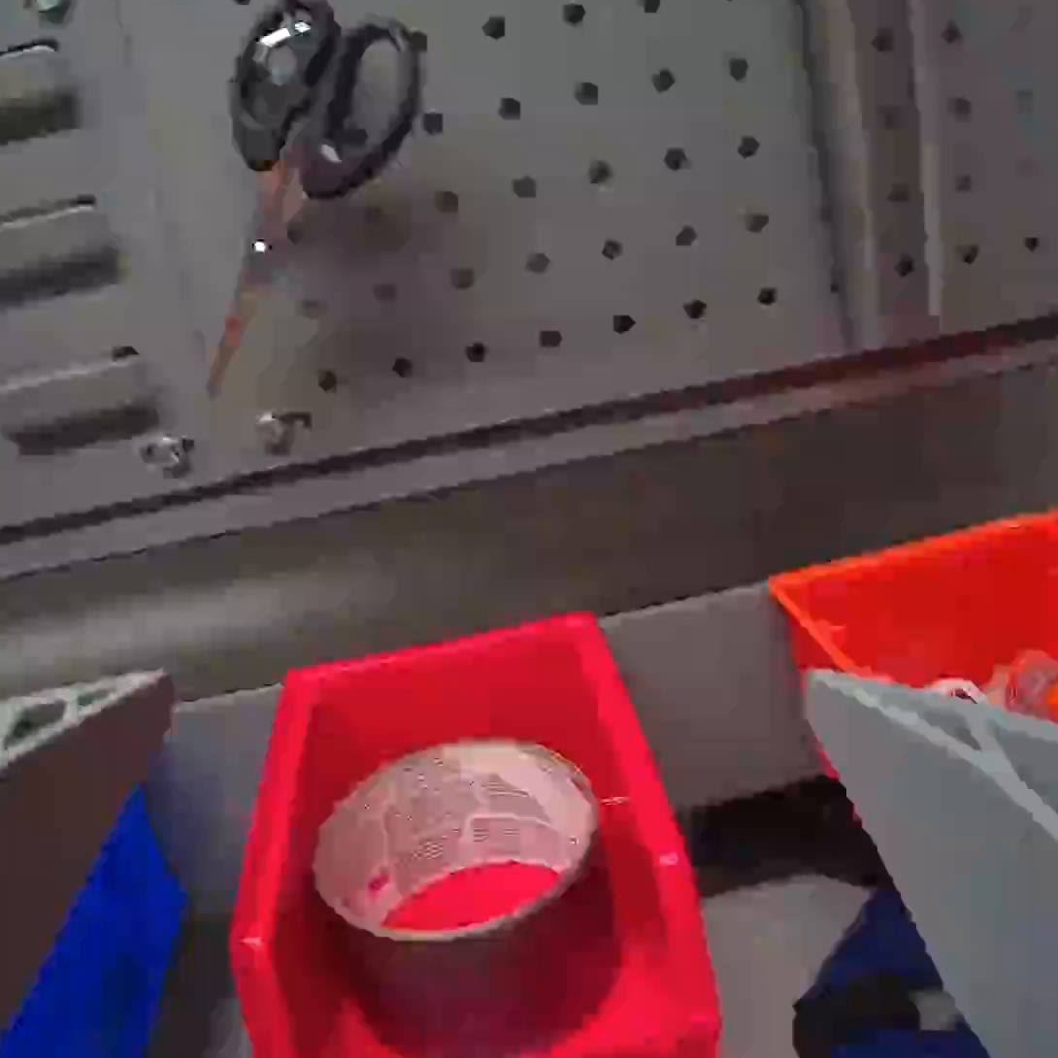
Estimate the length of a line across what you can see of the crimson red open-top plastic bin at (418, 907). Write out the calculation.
Physical span ≈ 10.4 cm
Edge pixels: (232, 944), (686, 854)
Apparent span = √((686 − 232)² + (944 − 854)²) = 463 px
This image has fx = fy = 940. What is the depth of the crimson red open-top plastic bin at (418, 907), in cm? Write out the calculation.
Distance = focal length × physical span / apparent span = 940 × 10.4 / 463 = 21.1 cm
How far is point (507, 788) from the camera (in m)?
0.297
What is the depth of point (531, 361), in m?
0.322
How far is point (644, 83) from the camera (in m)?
0.301
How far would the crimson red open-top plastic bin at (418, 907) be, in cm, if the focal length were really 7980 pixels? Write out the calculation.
Distance = focal length × physical span / apparent span = 7980 × 10.4 / 463 = 179.2 cm
